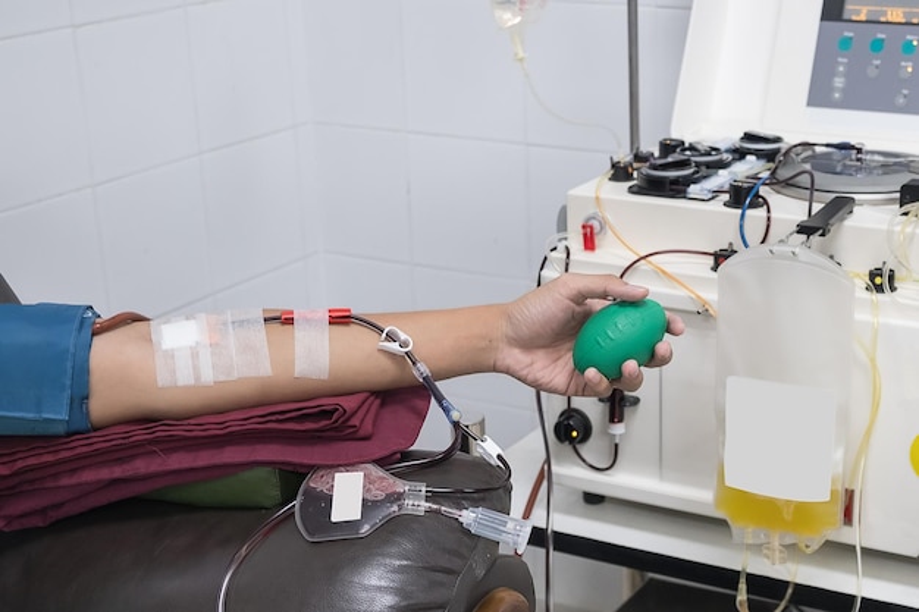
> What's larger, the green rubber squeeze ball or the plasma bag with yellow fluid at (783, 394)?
plasma bag with yellow fluid
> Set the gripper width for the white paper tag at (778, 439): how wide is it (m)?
0.08
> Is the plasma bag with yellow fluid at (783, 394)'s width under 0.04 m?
no
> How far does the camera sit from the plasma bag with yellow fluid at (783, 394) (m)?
1.23
